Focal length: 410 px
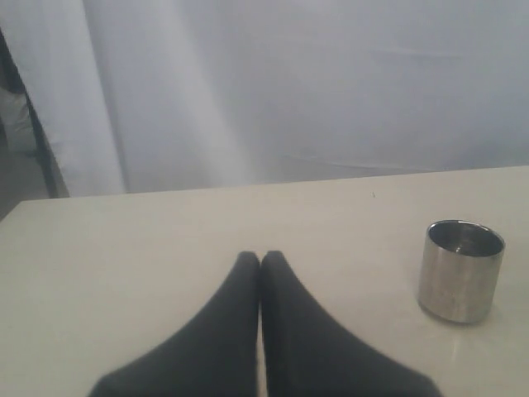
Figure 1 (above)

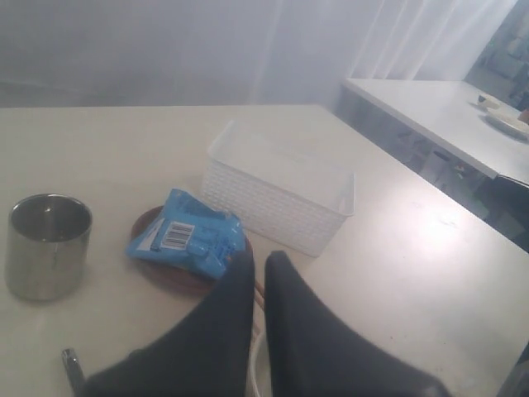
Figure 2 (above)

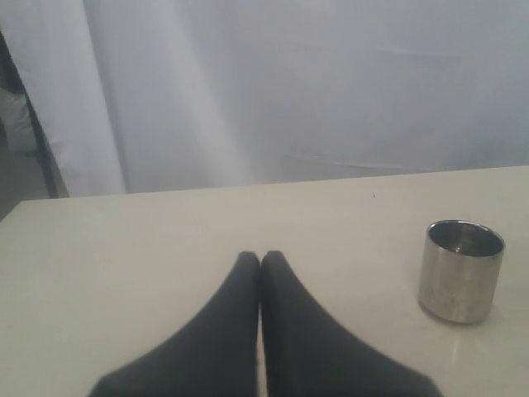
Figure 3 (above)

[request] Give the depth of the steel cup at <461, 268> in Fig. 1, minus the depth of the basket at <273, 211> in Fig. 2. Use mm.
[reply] -156 mm
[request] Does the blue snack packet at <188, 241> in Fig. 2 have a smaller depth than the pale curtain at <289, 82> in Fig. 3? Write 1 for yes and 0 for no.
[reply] 1
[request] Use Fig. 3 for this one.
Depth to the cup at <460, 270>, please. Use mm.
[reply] 400 mm
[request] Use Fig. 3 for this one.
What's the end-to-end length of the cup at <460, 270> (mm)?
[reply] 108 mm
